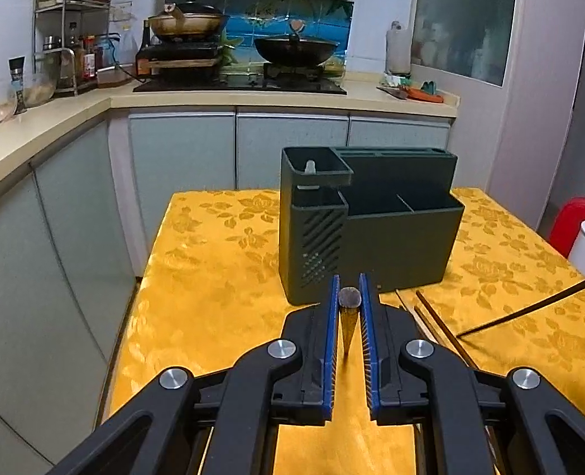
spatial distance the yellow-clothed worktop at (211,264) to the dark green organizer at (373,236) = 21.8 centimeters.
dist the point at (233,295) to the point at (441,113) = 100.0 centimeters.
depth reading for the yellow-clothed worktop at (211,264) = 45.0 centimeters.
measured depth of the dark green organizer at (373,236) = 35.7 centimeters.
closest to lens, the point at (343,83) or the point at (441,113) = The point at (441,113).
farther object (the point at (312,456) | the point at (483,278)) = The point at (483,278).
